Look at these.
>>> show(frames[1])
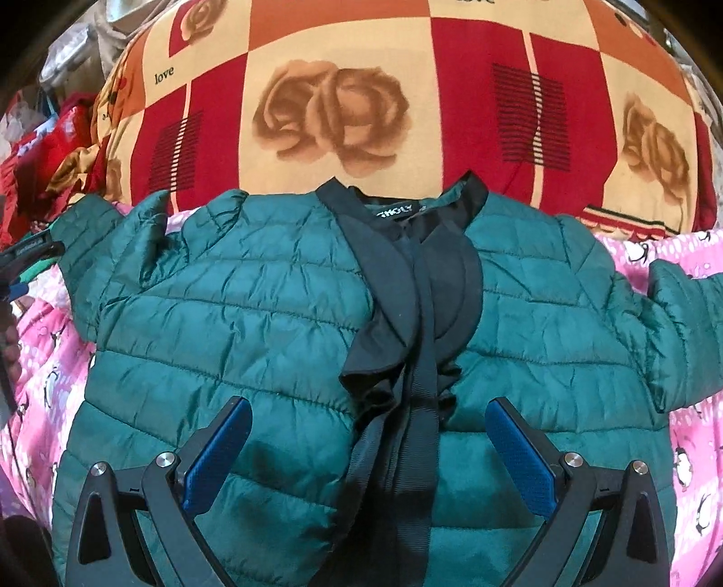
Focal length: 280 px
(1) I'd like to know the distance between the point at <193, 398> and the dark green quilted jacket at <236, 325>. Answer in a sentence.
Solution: From the point at <193, 398> to the dark green quilted jacket at <236, 325> it is 53mm.
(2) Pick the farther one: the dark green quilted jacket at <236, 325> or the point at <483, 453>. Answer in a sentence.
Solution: Measured from the camera, the farther of the dark green quilted jacket at <236, 325> and the point at <483, 453> is the dark green quilted jacket at <236, 325>.
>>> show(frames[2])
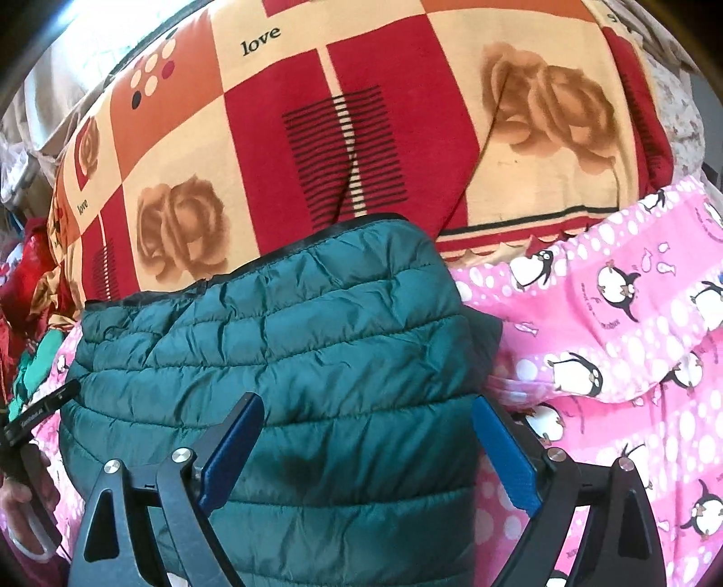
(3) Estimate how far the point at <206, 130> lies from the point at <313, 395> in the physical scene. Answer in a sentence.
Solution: In the real scene, the point at <313, 395> and the point at <206, 130> are separated by 342mm, point to point.
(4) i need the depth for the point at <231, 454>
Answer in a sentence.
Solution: Seen from the camera, the point at <231, 454> lies at a depth of 79mm.
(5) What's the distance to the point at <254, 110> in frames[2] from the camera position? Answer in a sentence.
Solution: The scene depth at the point at <254, 110> in frames[2] is 235mm.
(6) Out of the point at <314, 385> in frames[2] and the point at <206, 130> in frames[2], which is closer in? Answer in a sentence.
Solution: The point at <314, 385> in frames[2] and the point at <206, 130> in frames[2] differ in depth, and the closer of them is the point at <314, 385> in frames[2].
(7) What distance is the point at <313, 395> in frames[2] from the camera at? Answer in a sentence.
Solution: The image puts the point at <313, 395> in frames[2] at a depth of 142mm.
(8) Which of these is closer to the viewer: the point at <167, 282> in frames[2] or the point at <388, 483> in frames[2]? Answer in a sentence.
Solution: Comparing the point at <167, 282> in frames[2] with the point at <388, 483> in frames[2], the nearer to the camera is the point at <388, 483> in frames[2].
